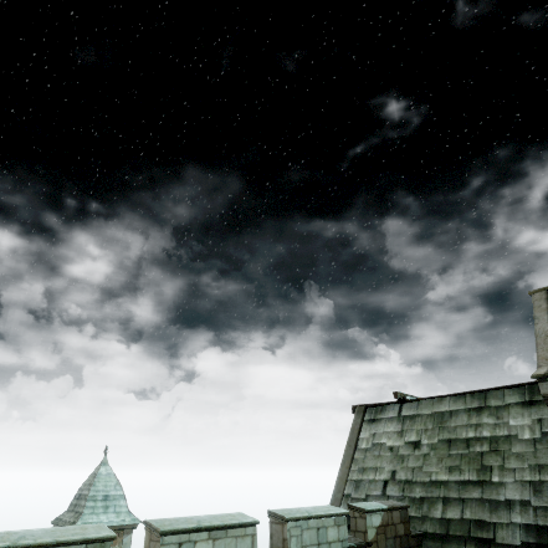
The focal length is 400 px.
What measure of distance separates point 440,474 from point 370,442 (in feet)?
11.6

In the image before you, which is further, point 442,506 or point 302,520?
point 442,506

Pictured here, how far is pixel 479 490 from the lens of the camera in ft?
39.7

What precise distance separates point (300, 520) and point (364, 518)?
273 centimetres

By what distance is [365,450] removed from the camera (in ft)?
53.5

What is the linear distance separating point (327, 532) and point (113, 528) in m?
30.7

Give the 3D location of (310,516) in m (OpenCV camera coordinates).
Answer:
(0.88, 6.01, 9.25)

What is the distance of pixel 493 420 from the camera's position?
13712 mm

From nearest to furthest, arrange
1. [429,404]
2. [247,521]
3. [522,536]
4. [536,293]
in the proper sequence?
[247,521] < [522,536] < [536,293] < [429,404]

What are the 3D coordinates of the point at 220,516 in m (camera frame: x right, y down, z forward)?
(-1.16, 5.31, 8.15)

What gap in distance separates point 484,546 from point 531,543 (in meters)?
1.23

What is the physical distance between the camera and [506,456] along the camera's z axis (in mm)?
12425

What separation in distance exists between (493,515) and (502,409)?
3.81 meters

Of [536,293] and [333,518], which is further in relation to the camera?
[536,293]

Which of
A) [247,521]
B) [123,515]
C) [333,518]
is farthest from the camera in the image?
[123,515]

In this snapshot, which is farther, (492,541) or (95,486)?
(95,486)

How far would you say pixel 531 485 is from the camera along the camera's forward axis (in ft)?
37.1

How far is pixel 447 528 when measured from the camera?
11754 millimetres

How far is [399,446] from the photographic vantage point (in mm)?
15366

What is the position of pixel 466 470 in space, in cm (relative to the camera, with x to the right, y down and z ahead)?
(646, 669, 1288)

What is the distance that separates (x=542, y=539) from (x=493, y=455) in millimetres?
2844

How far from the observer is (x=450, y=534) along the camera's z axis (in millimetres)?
11574

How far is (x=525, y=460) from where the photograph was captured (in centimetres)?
1197
